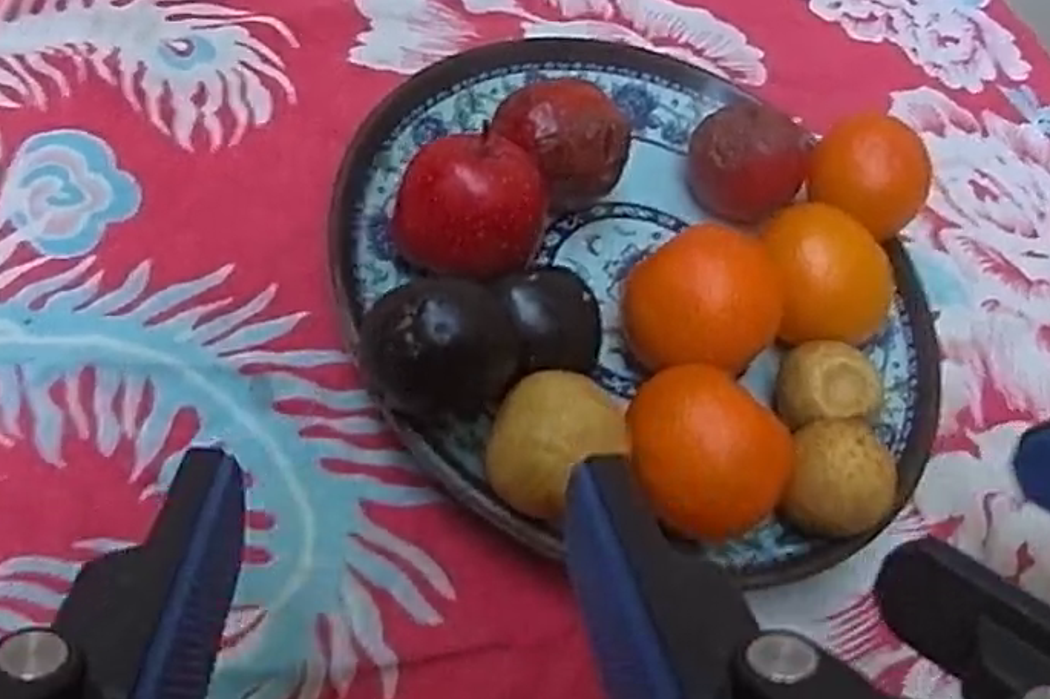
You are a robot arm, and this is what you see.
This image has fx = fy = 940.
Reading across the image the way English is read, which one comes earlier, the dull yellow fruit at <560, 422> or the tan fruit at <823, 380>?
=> the dull yellow fruit
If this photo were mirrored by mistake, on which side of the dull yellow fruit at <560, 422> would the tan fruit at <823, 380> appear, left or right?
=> left
